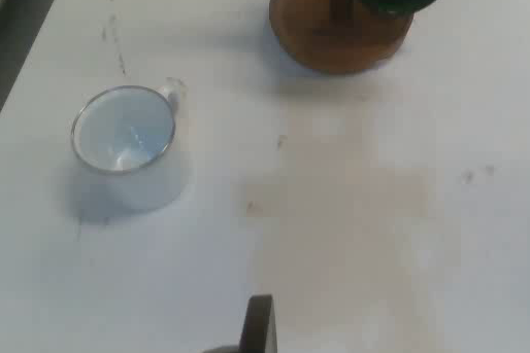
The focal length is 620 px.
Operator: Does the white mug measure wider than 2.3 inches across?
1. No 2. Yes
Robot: 2.
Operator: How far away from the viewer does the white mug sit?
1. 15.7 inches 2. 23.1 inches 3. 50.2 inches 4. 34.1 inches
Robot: 2.
